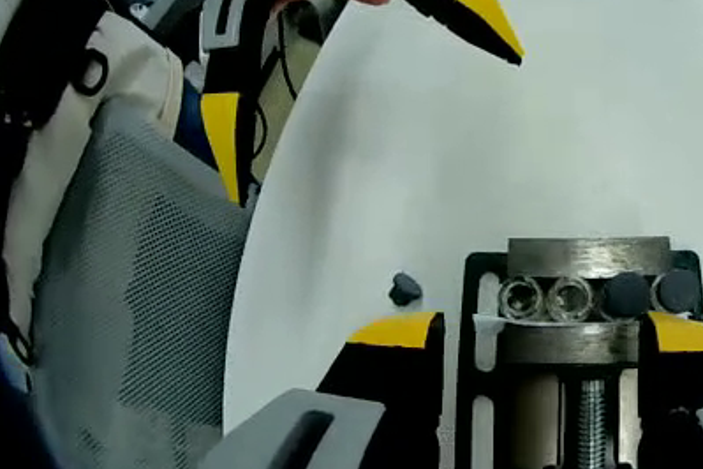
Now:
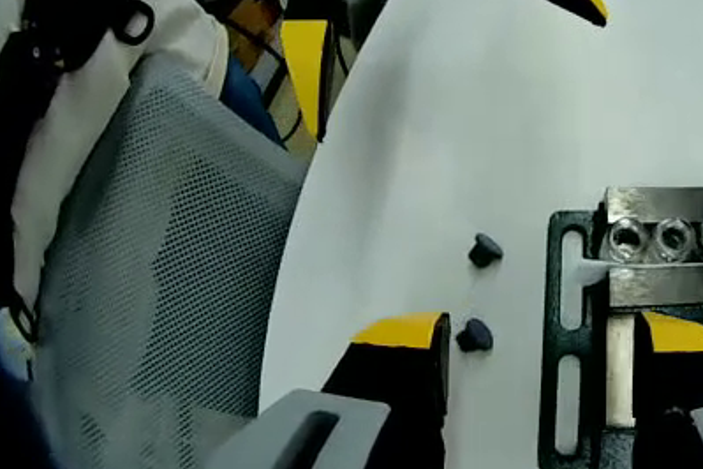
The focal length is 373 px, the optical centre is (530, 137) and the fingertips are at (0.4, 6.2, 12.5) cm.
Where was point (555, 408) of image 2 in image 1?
[470, 443]
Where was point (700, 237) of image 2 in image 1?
[602, 296]
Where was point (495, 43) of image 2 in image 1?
[438, 66]
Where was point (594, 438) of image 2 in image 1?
out of view
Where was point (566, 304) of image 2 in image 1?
[480, 346]
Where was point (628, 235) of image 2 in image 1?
[524, 291]
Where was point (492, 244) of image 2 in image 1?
[410, 284]
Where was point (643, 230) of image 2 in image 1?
[542, 286]
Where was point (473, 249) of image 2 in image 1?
[391, 290]
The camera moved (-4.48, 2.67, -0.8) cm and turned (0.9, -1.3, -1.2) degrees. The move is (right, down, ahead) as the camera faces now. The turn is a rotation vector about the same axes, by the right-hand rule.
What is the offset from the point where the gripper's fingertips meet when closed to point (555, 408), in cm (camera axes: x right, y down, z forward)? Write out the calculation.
In image 1: (470, 443)
Lens distortion: too large to triangulate
Depth by eye ~ 15.4 cm
Right of the camera ~ 1.3 cm
Down from the camera ~ 13.8 cm
Offset = (right, down, depth) - fingertips = (1.3, 13.8, 15.4) - (0.4, 6.2, 12.5) = (0.9, 7.6, 2.9) cm
Is that point where the fingertips would close? no
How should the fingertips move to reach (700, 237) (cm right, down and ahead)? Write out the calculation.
In image 1: (602, 296)
Lens distortion: too large to triangulate
Depth by eye ~ 15.7 cm
Right of the camera ~ 7.9 cm
Down from the camera ~ 4.6 cm
Offset = (right, down, depth) - fingertips = (7.9, 4.6, 15.7) - (0.4, 6.2, 12.5) = (7.5, -1.6, 3.2) cm
Is that point where the fingertips would close? no
